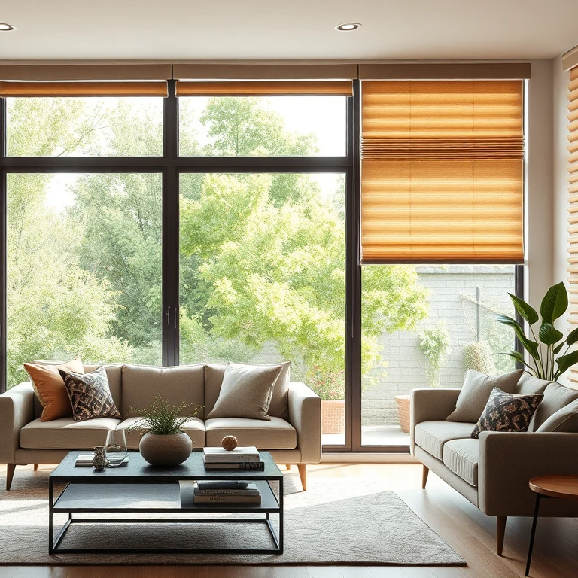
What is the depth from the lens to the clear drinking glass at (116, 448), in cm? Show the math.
Edge pixels: (115, 429), (116, 466)
True span across the view ≈ 19.1 cm
Span in pixels = √((116 - 115)² + (466 - 429)²) = 37 px
Focal length ≈ 770 px
Depth = focal length × true span / span in pixels = 770 × 19.1 / 37 = 397.5 cm
